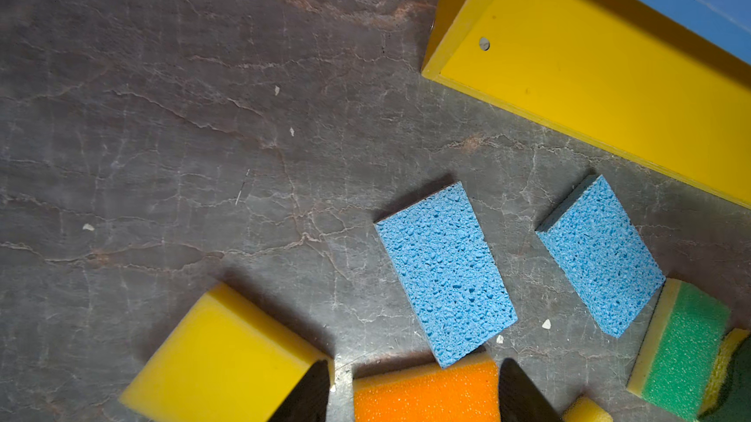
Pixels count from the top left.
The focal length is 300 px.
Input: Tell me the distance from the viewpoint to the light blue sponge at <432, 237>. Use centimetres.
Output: 23.1
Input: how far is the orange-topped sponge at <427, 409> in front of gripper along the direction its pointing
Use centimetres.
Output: 7.4
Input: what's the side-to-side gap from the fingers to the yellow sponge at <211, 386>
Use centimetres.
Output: 12.1 left
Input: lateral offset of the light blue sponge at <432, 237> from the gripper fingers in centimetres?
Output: 1.7 right
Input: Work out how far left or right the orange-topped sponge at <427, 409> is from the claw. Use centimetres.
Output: 1.2 right
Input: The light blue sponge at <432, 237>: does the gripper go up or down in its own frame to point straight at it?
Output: down
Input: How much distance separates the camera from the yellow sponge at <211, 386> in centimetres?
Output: 17.8
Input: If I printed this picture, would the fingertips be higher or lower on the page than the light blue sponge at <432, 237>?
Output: lower
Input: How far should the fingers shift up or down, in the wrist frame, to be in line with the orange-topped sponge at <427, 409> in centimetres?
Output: 13.9 down
